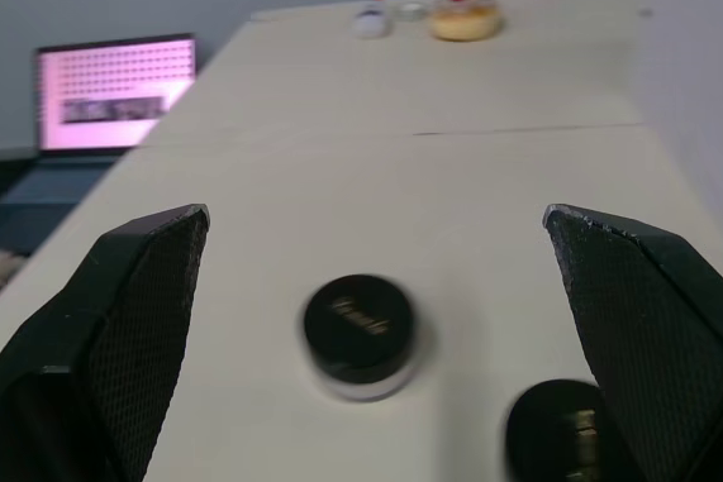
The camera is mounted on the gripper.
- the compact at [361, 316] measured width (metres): 0.05
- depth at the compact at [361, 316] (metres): 0.22
